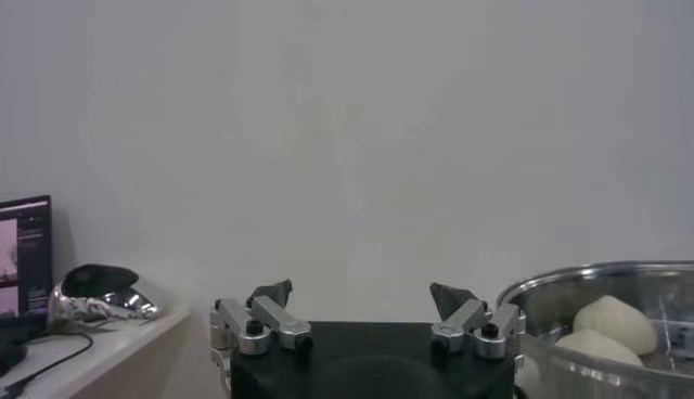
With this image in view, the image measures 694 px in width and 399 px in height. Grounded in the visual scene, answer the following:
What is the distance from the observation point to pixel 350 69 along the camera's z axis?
2.178 feet

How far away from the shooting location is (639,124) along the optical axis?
635mm

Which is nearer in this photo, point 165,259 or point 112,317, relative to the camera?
point 112,317

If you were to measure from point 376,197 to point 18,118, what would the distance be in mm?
738

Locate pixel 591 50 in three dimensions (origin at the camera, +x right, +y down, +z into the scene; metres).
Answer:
(0.436, -0.270, 0.634)

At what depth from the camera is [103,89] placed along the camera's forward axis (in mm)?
699

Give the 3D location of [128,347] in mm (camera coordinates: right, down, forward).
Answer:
(-319, 212, 512)

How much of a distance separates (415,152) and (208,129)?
0.40 metres

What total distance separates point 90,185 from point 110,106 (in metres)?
0.16

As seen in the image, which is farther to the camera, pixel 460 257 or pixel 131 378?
pixel 131 378

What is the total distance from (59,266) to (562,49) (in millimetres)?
1056

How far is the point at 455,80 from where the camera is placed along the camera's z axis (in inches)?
25.66

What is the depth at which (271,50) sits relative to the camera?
0.67 meters

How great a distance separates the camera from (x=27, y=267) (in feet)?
2.24

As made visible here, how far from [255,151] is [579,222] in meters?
0.62

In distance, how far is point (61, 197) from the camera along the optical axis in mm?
714

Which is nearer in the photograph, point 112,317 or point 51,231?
point 112,317

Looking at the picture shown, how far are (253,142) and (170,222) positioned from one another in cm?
22.8

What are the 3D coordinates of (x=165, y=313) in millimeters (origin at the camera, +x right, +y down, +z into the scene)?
(-336, 207, 650)

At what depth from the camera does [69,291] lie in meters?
0.62

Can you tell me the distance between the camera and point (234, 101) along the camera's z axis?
0.68 meters
